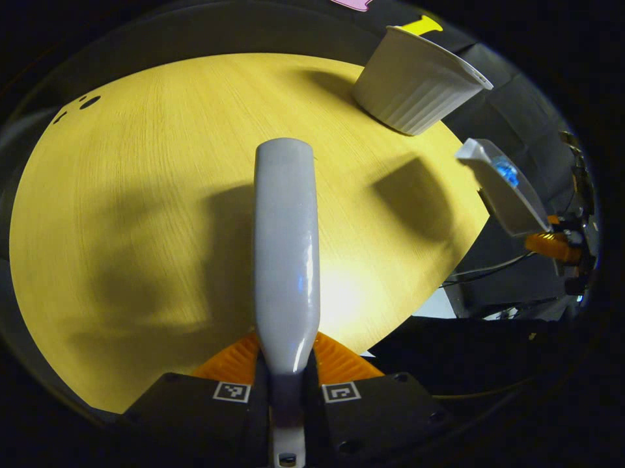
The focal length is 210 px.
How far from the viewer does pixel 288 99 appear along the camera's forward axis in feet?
0.874

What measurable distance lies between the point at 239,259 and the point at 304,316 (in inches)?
3.98

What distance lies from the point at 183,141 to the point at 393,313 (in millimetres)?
334

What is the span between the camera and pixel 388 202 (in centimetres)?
25.8

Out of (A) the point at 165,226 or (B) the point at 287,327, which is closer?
(B) the point at 287,327

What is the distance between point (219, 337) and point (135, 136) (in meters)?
0.283

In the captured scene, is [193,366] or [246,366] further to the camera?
[193,366]

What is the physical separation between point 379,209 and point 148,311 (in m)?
0.278

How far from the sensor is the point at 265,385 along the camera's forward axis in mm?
73

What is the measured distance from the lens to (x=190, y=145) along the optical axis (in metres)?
0.187

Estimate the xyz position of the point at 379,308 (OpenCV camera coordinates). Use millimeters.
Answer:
(76, 92, 208)

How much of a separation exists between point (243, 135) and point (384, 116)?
268 millimetres

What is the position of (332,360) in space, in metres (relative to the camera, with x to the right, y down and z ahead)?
(0.013, 0.079, 0.095)

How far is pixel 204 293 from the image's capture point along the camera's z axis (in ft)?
0.501

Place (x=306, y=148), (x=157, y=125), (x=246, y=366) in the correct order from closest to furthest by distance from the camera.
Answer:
(x=246, y=366) < (x=306, y=148) < (x=157, y=125)

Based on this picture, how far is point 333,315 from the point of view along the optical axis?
0.616ft

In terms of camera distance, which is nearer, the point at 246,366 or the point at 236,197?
the point at 246,366

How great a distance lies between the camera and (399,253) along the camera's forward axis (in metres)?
0.237

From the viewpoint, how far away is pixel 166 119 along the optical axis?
18.4 cm

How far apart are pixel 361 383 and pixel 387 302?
16.0cm

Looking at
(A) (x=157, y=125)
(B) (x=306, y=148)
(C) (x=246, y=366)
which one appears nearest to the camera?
(C) (x=246, y=366)

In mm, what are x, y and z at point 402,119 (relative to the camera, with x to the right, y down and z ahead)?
(174, -239, 306)

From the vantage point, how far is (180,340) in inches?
5.16
